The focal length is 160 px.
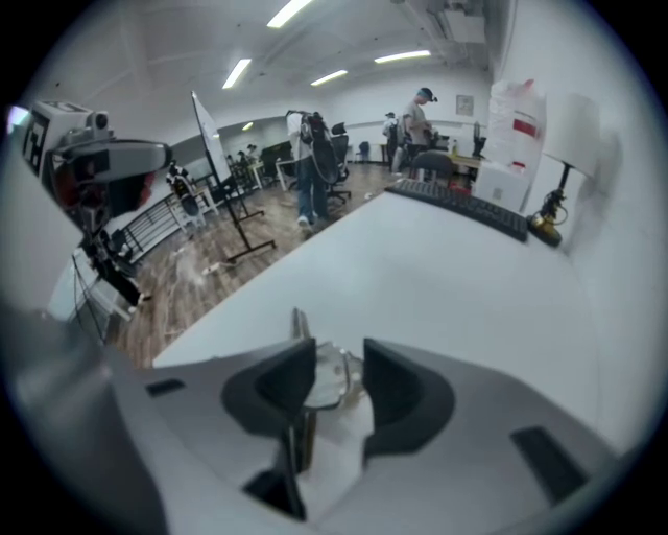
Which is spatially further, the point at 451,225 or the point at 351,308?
the point at 451,225

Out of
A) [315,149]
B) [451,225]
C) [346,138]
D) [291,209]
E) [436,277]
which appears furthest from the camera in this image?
[291,209]

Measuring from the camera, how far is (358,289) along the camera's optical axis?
0.221 meters

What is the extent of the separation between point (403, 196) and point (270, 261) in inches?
58.72

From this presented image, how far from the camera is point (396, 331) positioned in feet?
0.553

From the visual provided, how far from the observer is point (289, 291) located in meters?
0.234

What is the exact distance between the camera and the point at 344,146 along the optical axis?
6.564 feet

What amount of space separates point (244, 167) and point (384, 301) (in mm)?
6364

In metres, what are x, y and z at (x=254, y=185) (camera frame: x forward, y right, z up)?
(4.571, -2.903, 2.644)

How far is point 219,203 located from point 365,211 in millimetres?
5326

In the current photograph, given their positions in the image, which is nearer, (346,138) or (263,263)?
(263,263)

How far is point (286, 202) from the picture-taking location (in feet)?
9.970

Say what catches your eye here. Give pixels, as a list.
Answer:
- metal clip (326,385)

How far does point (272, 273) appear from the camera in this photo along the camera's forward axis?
0.881 ft

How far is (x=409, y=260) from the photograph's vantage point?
0.822 feet

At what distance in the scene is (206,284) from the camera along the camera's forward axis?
143.8cm

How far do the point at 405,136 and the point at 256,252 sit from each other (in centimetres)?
259.5

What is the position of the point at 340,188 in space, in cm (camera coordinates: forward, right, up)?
(320.6, 2.1, 163.4)
